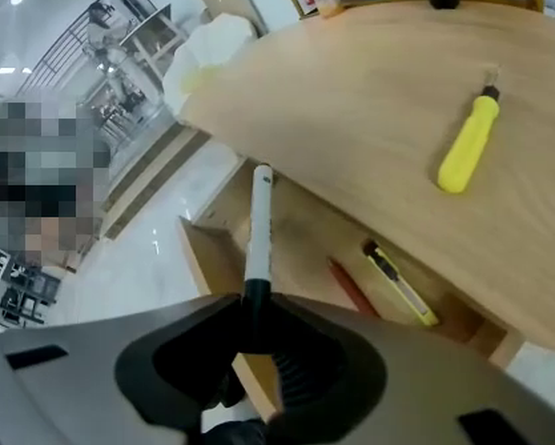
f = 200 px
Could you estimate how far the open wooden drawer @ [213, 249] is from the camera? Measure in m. 0.284
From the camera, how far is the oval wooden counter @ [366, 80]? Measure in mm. 183
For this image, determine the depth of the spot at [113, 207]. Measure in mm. 1480
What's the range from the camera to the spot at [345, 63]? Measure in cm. 21.9
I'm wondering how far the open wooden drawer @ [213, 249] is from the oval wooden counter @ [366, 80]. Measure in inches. 11.5
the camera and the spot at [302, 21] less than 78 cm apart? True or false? true
